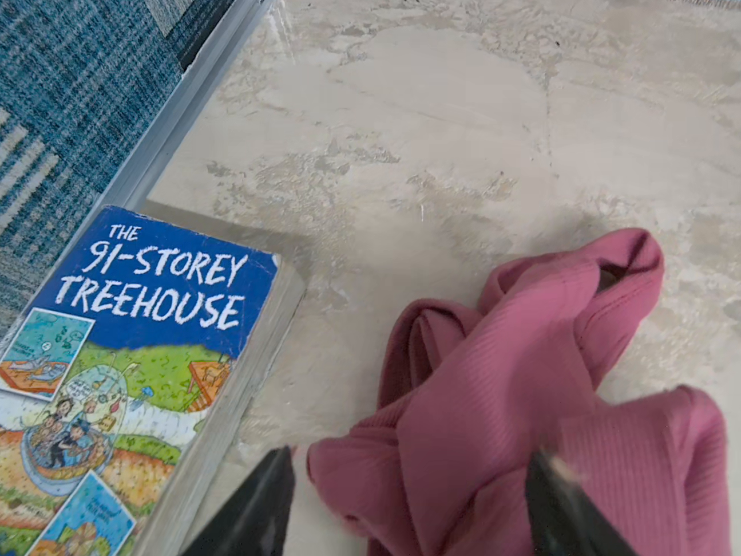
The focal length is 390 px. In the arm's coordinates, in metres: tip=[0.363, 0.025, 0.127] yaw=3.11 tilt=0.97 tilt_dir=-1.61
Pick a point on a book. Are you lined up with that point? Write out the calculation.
Book: pixel (42, 503)
Spot straight below the gripper: (404, 478)
Offset right in the image ≈ -0.152 m
Offset up in the image ≈ -0.008 m
Image right, in the arm's axes = (cos(yaw), sin(yaw)) = (cos(3.11), sin(3.11)) = (-1.000, 0.032)
Image up, in the arm's axes = (-sin(yaw), cos(yaw)) = (-0.032, -1.000)
Move = offset right · image right + offset up · image up = -0.152 · (-1.000, 0.032) + (-0.008) · (-0.032, -1.000) = (0.152, 0.003) m
New position = tip + move = (0.363, 0.025) + (0.152, 0.003) = (0.515, 0.028) m
Distance to move = √(0.152² + 0.003²) = 0.152 m
Lined up (within 0.02 m)? 0.152 ≥ 0.02, so no
